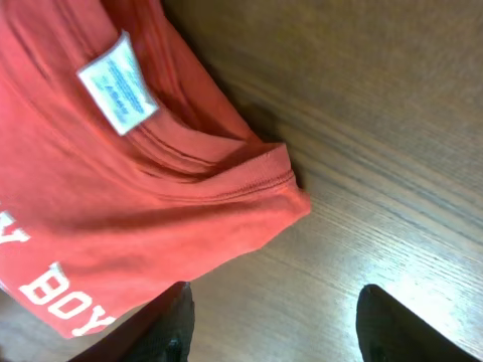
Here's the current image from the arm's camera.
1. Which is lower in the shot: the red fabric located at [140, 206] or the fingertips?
The fingertips.
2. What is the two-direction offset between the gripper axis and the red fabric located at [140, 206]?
Left by 8.1 centimetres / down by 2.4 centimetres.
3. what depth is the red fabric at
19.4 centimetres.
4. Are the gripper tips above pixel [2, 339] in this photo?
Yes.
